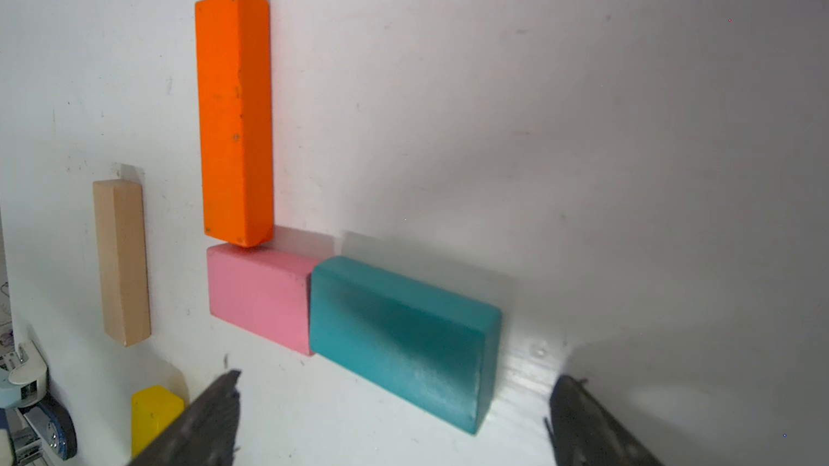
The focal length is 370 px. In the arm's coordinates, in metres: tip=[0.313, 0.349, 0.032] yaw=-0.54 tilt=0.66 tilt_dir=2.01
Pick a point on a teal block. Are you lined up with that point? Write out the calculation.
Teal block: at (402, 340)
Where the gripper would land if lowered straight down: (420, 379)
Gap right in the image ≈ -0.007 m
Gap up in the image ≈ 0.009 m
Image right, in the arm's axes = (cos(yaw), sin(yaw)) = (cos(-0.54), sin(-0.54)) = (0.858, -0.514)
Image up, in the arm's axes = (-sin(yaw), cos(yaw)) = (0.514, 0.858)
Move = gap right × image right + gap up × image up = -0.007 × (0.858, -0.514) + 0.009 × (0.514, 0.858) = (-0.001, 0.011) m
Target = tip + move = (0.313, 0.349) + (-0.001, 0.011) = (0.312, 0.360) m
Length of the move = √((-0.001)² + 0.011²) = 0.011 m
Lined up (within 0.02 m)? 0.011 < 0.02, so yes
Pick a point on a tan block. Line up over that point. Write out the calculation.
Tan block: at (121, 260)
Where the gripper would land if lowered straight down: (420, 379)
Gap right in the image ≈ -0.182 m
Gap up in the image ≈ -0.001 m
Image right, in the arm's axes = (cos(yaw), sin(yaw)) = (cos(-0.54), sin(-0.54)) = (0.858, -0.514)
Image up, in the arm's axes = (-sin(yaw), cos(yaw)) = (0.514, 0.858)
Move = gap right × image right + gap up × image up = -0.182 × (0.858, -0.514) + (-0.001) × (0.514, 0.858) = (-0.157, 0.093) m
Target = tip + move = (0.313, 0.349) + (-0.157, 0.093) = (0.156, 0.442) m
Length of the move = √((-0.157)² + 0.093²) = 0.182 m
Already lined up (within 0.02 m)? 0.182 ≥ 0.02, so no
